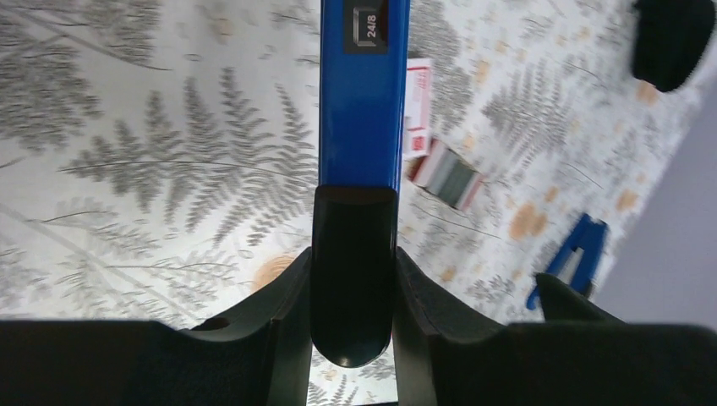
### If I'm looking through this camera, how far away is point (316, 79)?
About 21.6 cm from the camera.

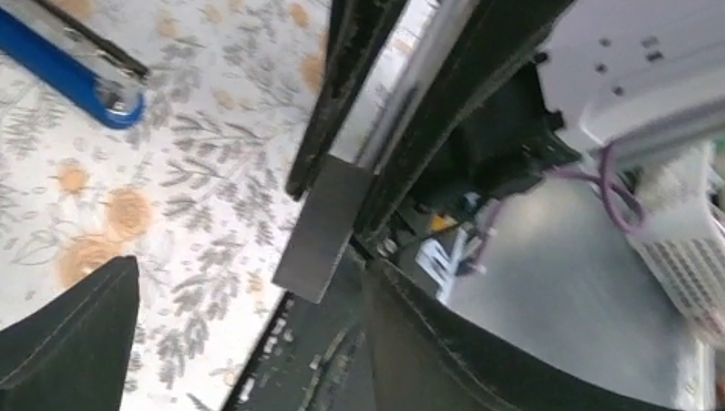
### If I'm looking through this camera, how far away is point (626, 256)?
About 84.9 cm from the camera.

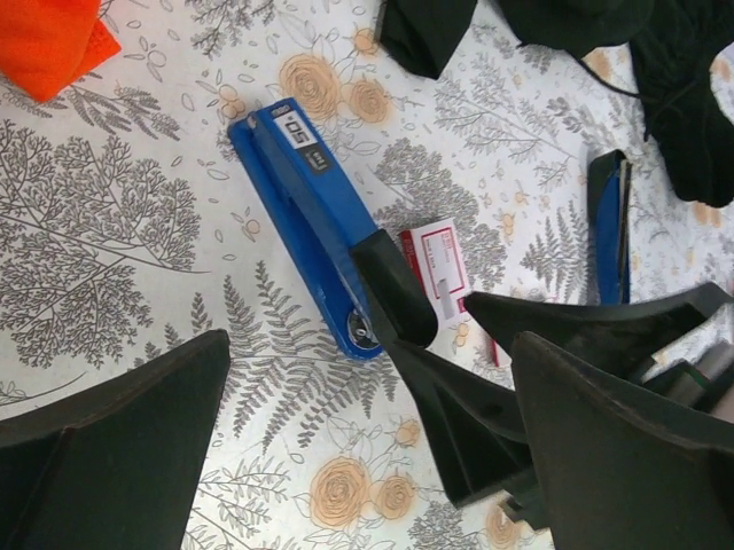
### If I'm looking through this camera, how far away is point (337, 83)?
About 30.1 cm from the camera.

